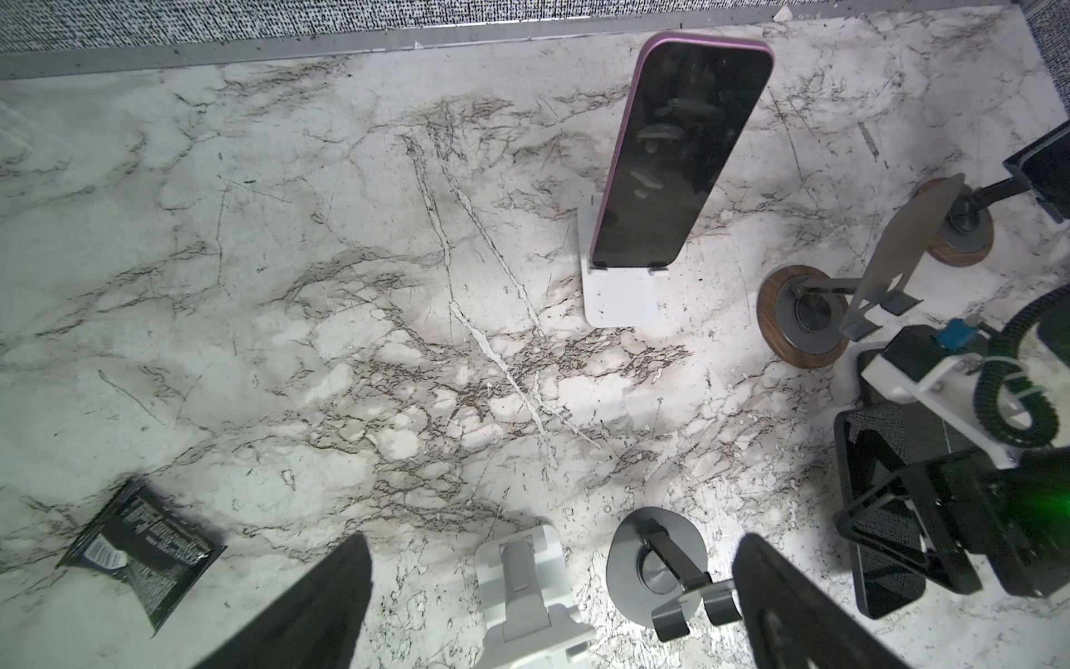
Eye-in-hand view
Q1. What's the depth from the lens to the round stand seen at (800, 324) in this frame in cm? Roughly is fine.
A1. 34 cm

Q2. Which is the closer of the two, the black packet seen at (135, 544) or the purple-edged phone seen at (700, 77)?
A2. the purple-edged phone

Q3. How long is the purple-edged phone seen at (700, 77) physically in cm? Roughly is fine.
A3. 14 cm

